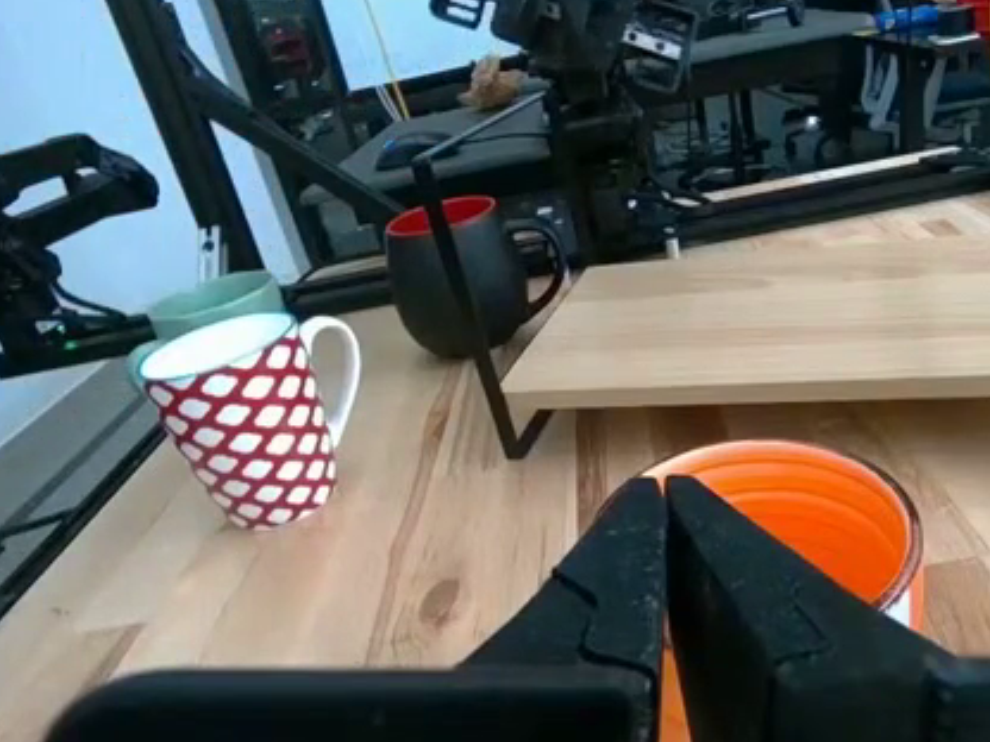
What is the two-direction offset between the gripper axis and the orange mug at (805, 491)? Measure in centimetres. 5.5 cm right and 6.0 cm down
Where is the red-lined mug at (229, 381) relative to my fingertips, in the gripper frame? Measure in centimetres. 19.5 cm left, 8.4 cm down and 26.8 cm forward
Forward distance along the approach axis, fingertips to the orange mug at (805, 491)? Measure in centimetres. 11.3 cm
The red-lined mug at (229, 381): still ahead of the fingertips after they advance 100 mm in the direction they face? yes
